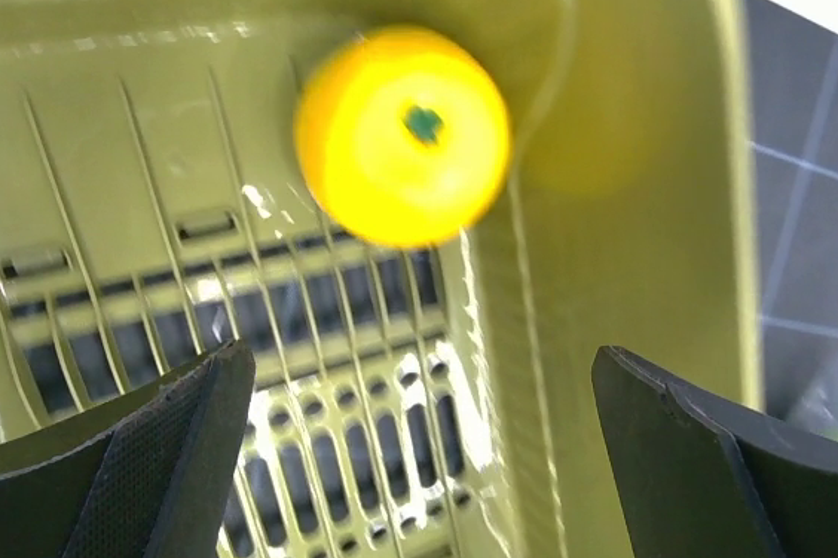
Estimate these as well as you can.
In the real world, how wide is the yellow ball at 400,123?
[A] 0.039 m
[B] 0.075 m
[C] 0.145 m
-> [B] 0.075 m
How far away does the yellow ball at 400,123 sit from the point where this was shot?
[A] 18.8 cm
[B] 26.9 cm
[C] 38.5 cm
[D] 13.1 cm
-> [A] 18.8 cm
